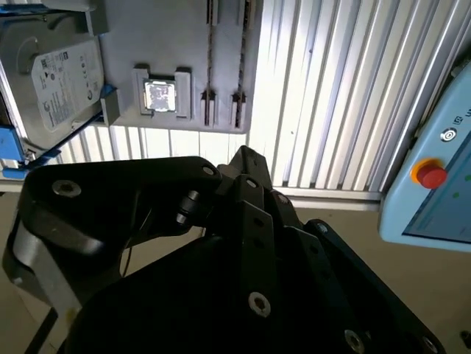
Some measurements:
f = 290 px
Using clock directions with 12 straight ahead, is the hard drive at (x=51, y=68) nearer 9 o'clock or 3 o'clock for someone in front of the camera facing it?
3 o'clock
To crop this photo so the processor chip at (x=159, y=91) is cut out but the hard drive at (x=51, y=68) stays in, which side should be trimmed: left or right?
right
